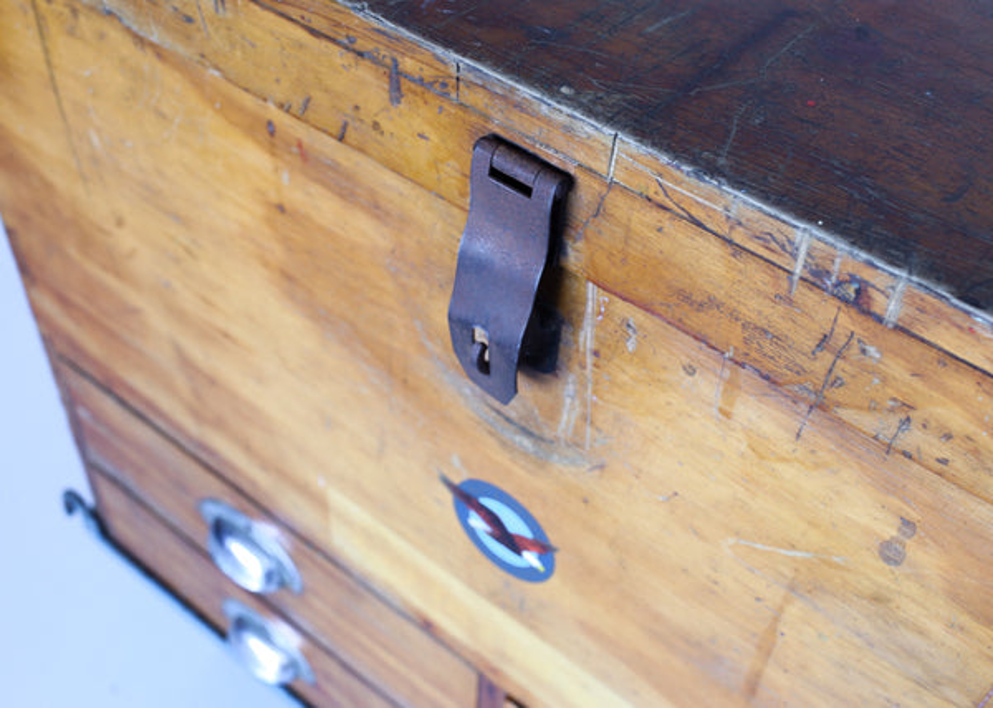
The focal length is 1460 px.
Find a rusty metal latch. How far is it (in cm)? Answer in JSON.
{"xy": [505, 265], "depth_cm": 39.1}
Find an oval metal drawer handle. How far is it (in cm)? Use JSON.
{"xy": [247, 550], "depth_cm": 62.2}
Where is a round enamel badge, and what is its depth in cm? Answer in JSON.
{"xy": [503, 530], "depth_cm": 47.5}
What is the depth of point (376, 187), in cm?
41.8
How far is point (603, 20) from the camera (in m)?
0.39
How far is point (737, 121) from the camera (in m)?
0.37
